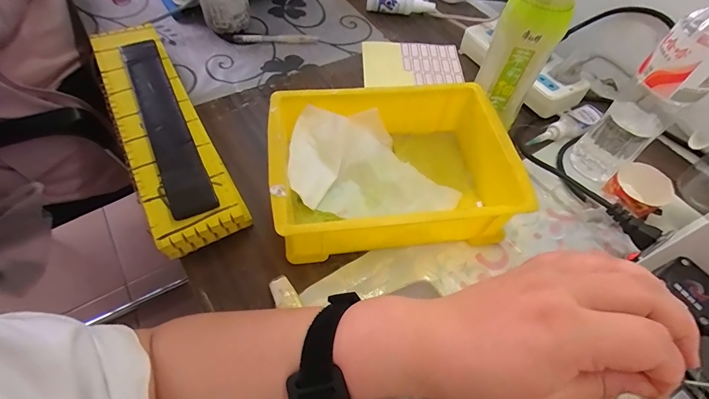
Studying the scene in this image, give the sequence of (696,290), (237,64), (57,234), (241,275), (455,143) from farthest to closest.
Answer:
(57,234) > (237,64) > (455,143) > (241,275) > (696,290)

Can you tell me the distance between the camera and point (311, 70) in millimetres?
538

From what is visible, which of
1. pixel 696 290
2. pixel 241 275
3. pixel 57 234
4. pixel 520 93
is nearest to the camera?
pixel 696 290

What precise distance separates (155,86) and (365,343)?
39.8 centimetres

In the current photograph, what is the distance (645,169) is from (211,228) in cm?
47.2

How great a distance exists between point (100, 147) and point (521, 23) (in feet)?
2.072

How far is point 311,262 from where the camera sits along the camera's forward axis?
14.55 inches

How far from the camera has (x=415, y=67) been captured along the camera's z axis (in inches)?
21.96

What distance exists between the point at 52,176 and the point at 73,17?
0.270 m

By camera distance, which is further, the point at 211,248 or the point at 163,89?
the point at 163,89

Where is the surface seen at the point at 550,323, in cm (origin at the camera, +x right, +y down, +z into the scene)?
(9.1, 5.8, 17.0)

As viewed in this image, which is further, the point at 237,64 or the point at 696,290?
the point at 237,64

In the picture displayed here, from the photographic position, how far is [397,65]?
1.816ft

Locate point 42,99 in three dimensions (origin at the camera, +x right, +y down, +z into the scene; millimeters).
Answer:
(-468, -150, 549)

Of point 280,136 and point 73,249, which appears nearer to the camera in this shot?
point 280,136

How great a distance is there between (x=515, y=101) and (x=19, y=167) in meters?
0.716

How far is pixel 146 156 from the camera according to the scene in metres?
0.387

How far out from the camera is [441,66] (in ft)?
1.844

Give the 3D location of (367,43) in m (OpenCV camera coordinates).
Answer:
(0.021, -0.247, 0.582)

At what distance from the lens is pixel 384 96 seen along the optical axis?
413 millimetres

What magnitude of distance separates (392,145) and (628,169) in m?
0.273

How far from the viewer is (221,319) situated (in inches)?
10.72

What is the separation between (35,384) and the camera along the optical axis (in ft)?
0.552
